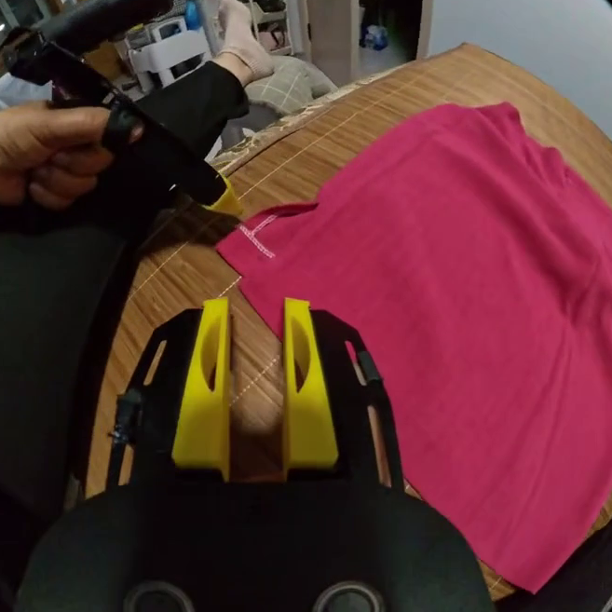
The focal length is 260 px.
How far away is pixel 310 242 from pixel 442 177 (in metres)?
0.201

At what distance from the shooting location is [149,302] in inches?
10.01

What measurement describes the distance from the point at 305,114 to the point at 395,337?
405 mm

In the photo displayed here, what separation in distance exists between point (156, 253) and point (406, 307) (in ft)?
0.922

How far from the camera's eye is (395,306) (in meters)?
0.234

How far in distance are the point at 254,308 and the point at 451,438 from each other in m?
0.215

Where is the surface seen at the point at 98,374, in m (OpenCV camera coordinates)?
(-0.235, 0.080, 0.229)

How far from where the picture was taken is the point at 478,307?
0.229 meters

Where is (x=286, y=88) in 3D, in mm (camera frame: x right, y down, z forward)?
(-24, -551, 532)

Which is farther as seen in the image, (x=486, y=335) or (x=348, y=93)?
(x=348, y=93)

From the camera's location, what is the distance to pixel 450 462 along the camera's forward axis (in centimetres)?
18.3

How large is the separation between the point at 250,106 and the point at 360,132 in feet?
1.204

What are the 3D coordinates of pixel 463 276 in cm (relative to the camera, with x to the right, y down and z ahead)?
(16.0, -3.0, 24.1)

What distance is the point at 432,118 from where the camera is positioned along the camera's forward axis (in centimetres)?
35.1

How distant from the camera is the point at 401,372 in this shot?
0.705ft

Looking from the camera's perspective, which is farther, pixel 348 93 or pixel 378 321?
pixel 348 93

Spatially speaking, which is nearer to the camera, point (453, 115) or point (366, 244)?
point (366, 244)

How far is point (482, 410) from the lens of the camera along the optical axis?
199mm

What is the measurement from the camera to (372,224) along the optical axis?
266 millimetres

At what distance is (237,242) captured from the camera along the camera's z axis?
0.894ft

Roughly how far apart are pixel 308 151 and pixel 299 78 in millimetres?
465
